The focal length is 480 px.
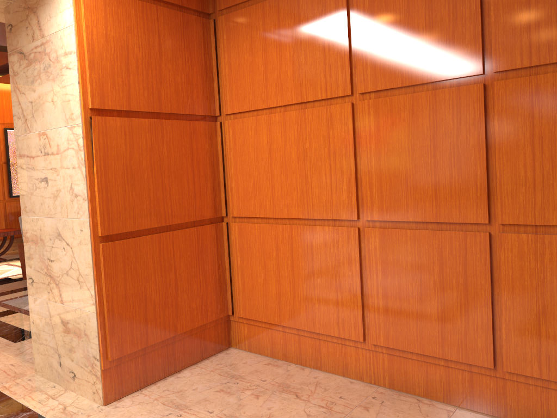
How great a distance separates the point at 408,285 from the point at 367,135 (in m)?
0.95

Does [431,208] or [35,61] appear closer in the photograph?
[431,208]

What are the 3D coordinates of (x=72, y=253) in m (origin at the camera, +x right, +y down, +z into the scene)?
(-1.36, 0.42, 3.17)

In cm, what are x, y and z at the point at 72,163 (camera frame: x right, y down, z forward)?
(-132, -17, 309)

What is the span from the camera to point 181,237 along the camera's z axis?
3.53 meters

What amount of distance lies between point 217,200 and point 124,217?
33.5 inches

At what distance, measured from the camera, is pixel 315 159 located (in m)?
3.27

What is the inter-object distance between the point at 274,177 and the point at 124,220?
1.08 metres

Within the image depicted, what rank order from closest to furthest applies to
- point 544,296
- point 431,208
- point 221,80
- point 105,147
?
point 544,296 → point 431,208 → point 105,147 → point 221,80

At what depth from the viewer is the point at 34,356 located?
3.64 meters

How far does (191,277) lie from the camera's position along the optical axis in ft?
11.8

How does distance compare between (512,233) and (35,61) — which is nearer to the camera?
(512,233)

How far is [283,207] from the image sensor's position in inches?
136

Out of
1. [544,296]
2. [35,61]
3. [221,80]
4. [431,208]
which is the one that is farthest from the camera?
[221,80]

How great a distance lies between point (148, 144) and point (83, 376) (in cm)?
161

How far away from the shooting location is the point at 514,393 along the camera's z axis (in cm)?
261

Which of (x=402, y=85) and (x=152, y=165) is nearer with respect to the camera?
(x=402, y=85)

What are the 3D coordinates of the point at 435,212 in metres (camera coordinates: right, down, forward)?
(0.90, 0.13, 2.78)

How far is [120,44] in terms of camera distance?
316 centimetres

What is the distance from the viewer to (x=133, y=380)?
3.24 m

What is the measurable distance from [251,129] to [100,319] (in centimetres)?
166

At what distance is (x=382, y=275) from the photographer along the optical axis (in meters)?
3.02

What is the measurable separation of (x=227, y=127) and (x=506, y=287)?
2237mm
